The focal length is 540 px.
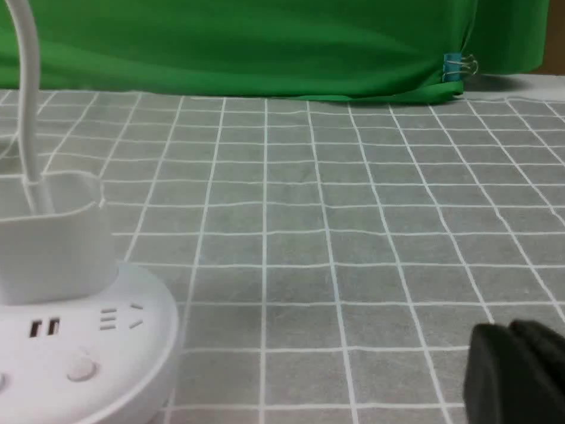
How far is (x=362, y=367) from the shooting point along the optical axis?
1.010 feet

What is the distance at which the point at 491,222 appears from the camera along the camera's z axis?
1.427 ft

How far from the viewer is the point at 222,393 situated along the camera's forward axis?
292 millimetres

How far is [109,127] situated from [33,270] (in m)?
0.295

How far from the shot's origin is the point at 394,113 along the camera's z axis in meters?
0.613

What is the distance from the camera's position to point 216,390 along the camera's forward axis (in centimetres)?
29.4

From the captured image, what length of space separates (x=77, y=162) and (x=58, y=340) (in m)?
0.254

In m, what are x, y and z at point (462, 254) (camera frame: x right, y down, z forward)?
(0.135, 0.032, 0.399)

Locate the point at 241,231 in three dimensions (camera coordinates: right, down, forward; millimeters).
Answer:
(-32, 15, 417)

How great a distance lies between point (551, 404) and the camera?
7.9 cm

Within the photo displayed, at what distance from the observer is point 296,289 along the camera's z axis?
36.3 centimetres

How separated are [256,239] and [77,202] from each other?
0.141 m

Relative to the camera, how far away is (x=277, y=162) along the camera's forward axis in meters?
0.510

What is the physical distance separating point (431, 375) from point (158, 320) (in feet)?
0.515

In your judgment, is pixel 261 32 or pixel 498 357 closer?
pixel 498 357

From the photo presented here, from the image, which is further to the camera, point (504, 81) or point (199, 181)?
point (504, 81)

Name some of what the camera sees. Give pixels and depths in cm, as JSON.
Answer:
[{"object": "clip", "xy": [452, 66], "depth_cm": 63.1}]

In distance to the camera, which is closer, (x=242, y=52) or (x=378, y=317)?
(x=378, y=317)
